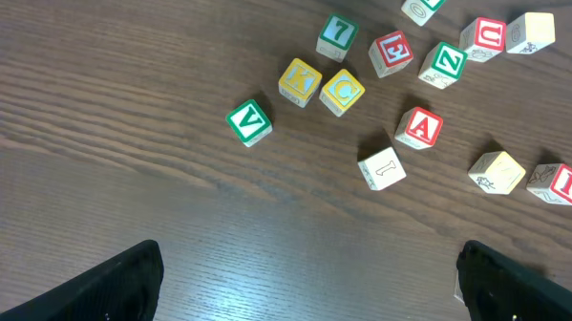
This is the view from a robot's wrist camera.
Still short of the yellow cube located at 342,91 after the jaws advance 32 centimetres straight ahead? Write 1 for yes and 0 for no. 0
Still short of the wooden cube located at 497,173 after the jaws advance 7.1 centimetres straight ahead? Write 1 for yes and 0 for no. 1
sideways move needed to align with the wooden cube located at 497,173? About 0.176 metres right, I think.
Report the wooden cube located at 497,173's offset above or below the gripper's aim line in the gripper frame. You'd move 0.073 metres down.
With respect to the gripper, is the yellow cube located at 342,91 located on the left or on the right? Right, no doubt.
